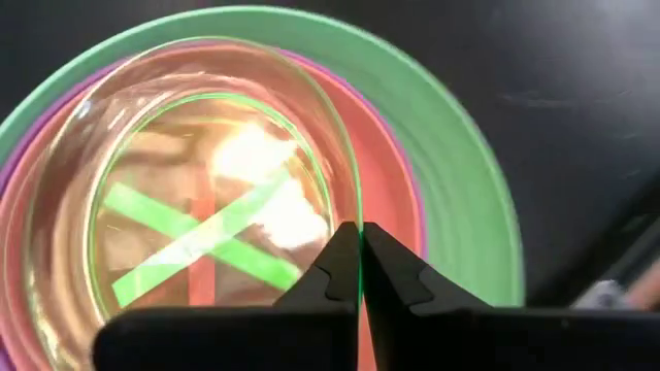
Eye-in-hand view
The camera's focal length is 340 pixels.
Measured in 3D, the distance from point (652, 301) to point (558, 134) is 128 millimeters.
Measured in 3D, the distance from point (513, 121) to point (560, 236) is 88 millimeters.
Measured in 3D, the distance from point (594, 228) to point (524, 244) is 55 millimeters.
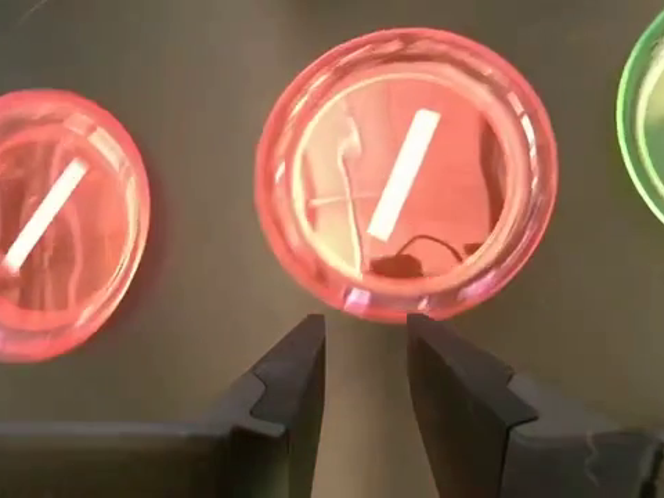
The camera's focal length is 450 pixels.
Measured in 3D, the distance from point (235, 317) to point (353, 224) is 88 millimeters.
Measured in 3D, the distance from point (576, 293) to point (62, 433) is 260 millimeters.
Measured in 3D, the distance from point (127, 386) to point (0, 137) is 181 millimeters.
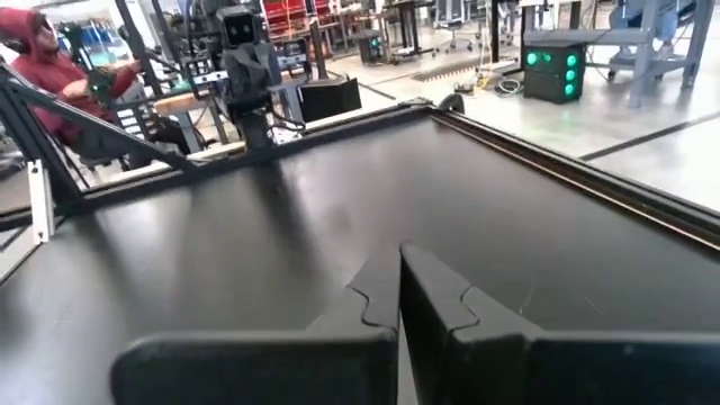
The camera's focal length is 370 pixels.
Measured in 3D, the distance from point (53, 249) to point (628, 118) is 3172 millimeters.
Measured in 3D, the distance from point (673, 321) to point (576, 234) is 114 millimeters.
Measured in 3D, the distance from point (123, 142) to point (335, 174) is 399 millimeters.
